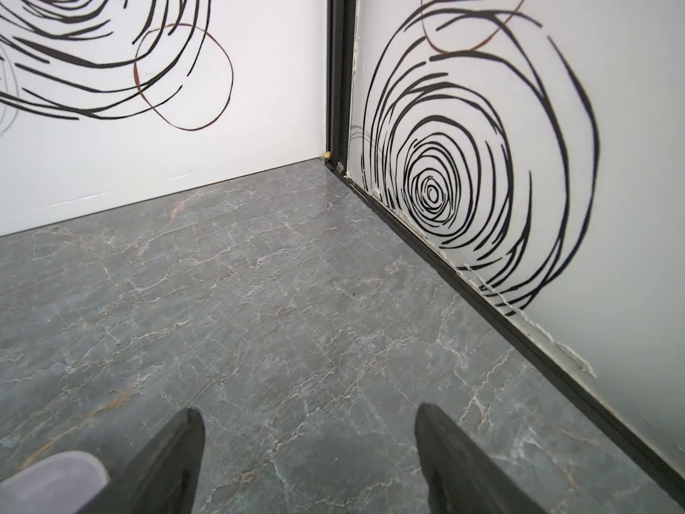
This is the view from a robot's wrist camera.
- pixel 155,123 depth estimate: 0.363 metres
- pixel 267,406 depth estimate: 0.194 metres
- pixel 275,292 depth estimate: 0.266 metres
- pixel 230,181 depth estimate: 0.412 metres
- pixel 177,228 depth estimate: 0.329 metres
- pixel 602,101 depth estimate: 0.209 metres
